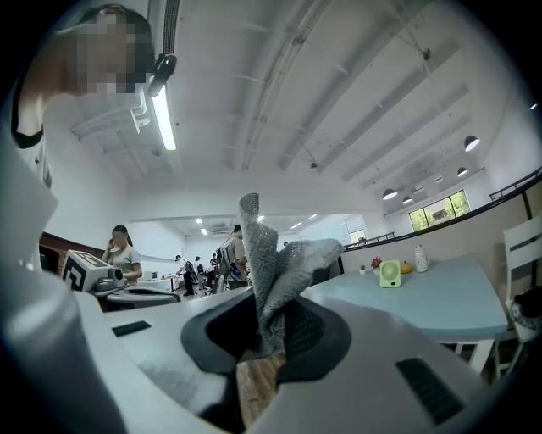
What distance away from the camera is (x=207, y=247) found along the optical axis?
591.3 centimetres

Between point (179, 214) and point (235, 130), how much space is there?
2.071 metres

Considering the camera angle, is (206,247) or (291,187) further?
(206,247)

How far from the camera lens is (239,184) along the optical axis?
9.948 feet

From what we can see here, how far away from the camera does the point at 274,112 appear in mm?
2006

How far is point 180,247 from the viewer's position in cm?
559.9

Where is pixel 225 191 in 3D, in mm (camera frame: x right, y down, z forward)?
(-1062, -675, 2855)

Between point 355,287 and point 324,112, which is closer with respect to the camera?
point 355,287

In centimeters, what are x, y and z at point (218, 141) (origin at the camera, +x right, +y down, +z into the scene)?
(-109.9, -165.6, 228.7)

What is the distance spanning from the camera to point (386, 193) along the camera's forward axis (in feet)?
10.266

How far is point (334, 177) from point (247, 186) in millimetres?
3404

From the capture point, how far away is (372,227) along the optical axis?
4776mm

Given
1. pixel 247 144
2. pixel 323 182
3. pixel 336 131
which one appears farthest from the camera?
pixel 323 182

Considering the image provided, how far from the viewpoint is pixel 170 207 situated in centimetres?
233.8

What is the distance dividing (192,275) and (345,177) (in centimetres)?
699.7

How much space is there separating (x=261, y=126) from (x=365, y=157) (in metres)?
3.781

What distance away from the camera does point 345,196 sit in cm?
442.5

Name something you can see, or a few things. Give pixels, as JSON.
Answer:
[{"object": "grey cloth", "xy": [273, 269]}, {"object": "distant fan", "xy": [389, 274]}]
